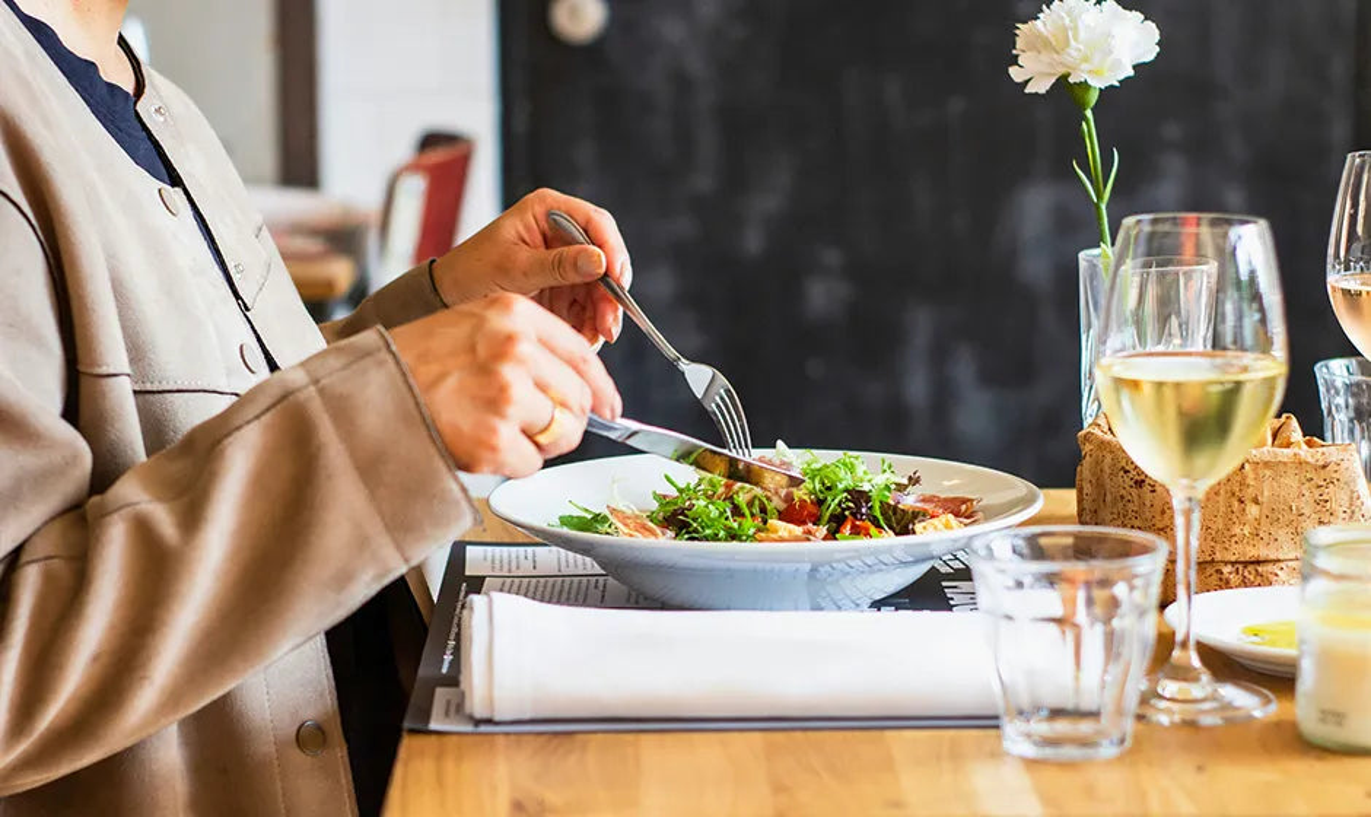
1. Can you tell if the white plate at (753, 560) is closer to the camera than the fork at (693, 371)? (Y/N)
Y
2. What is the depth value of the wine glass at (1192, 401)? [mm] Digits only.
1024
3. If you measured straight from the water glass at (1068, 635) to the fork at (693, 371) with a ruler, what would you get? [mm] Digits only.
402
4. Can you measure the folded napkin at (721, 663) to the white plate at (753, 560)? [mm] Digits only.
105
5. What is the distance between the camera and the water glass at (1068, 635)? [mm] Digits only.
992
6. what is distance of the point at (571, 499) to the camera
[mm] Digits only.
1342
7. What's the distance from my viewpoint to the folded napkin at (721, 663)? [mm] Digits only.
1038
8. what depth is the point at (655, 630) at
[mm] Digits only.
1052
